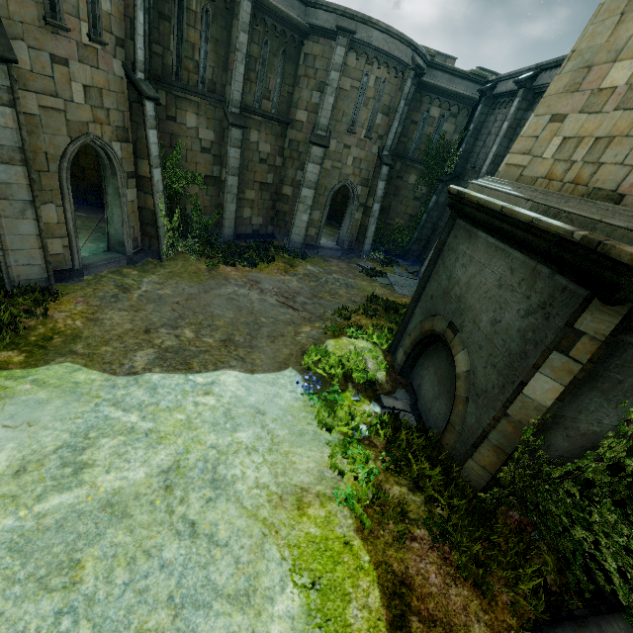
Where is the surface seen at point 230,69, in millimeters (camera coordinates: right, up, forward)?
(-3379, 9746, 12500)

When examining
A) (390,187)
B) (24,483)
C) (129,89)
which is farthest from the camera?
(390,187)

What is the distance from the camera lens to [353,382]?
8547 mm

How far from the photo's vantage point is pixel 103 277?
33.9 ft

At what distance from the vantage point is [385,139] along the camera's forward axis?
16.9 meters

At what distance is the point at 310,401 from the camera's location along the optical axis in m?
7.45

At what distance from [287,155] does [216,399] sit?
14.0 metres

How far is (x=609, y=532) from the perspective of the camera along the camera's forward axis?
495 centimetres

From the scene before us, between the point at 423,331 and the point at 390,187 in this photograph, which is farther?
the point at 390,187

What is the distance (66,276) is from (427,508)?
11.2 m

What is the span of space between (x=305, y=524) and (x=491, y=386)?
3822 millimetres

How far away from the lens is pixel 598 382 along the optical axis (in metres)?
4.51

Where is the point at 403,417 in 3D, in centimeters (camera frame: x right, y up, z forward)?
(219, -256, 800)

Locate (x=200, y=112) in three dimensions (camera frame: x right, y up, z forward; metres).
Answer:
(-4.64, 8.16, 12.65)

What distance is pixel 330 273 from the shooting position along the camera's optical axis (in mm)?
15711

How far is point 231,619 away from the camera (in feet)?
12.1

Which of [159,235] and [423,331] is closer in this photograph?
[423,331]

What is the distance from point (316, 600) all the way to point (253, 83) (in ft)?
55.6

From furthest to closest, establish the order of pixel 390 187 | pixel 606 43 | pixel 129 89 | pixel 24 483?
1. pixel 390 187
2. pixel 129 89
3. pixel 606 43
4. pixel 24 483

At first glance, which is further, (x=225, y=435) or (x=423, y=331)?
(x=423, y=331)

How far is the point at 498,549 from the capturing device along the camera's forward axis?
15.9ft

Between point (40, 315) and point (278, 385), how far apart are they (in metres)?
6.04

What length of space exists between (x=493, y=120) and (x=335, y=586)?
66.6 ft
